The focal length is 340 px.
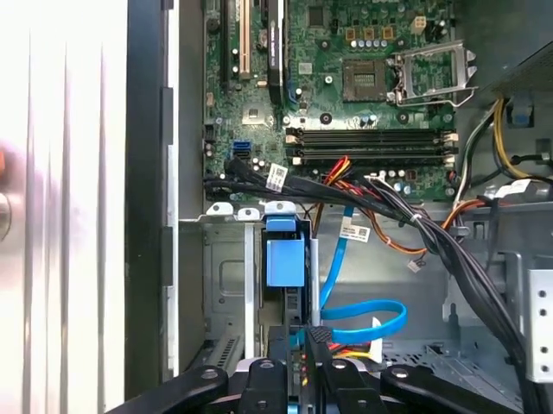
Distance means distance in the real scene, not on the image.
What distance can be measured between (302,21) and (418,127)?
15.6 cm

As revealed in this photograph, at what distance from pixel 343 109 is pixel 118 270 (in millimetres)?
282

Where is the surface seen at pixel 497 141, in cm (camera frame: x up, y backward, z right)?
(6.4, -30.9, 20.3)

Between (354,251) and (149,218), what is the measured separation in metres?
0.226

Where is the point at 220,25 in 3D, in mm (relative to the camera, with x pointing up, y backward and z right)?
(185, -340, -54)

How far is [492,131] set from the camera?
33.3 centimetres

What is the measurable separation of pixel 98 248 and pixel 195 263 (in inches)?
4.78

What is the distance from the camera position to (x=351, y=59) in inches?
13.26

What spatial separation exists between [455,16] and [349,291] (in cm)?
29.7

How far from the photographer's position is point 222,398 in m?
0.100

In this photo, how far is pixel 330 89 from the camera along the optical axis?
1.110 feet

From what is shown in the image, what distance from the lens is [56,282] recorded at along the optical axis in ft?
1.178

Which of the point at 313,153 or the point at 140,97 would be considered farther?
the point at 313,153

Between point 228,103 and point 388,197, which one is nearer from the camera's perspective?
point 388,197

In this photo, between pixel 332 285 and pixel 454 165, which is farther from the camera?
pixel 454 165

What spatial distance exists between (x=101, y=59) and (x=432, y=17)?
34.6 centimetres

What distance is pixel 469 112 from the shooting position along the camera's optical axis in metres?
0.341

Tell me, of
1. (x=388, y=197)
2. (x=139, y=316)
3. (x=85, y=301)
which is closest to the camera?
(x=139, y=316)

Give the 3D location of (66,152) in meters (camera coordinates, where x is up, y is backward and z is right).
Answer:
(0.063, -0.364, -0.222)

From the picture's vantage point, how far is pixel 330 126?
1.107 feet

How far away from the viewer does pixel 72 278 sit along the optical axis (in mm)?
358

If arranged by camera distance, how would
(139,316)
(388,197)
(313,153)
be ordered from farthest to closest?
1. (313,153)
2. (388,197)
3. (139,316)

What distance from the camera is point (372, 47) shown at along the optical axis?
1.106ft
